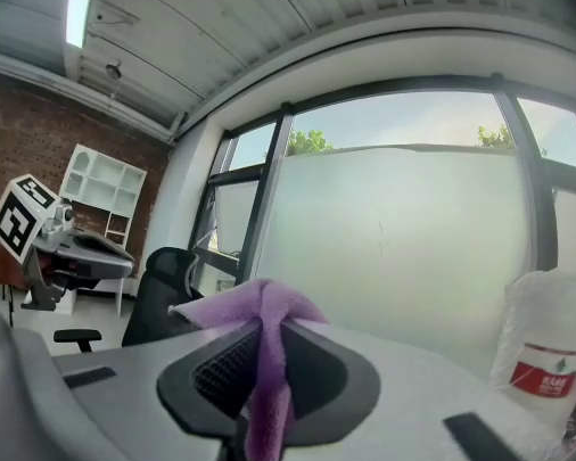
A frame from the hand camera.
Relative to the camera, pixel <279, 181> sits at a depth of 4.4 ft.
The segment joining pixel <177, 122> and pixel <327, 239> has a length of 8.4 ft.
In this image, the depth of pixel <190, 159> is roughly 5.4 ft.
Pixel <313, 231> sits 3.6 ft from the camera.
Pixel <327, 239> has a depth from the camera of 3.4 ft.
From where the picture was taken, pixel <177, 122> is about 6.3 ft away.
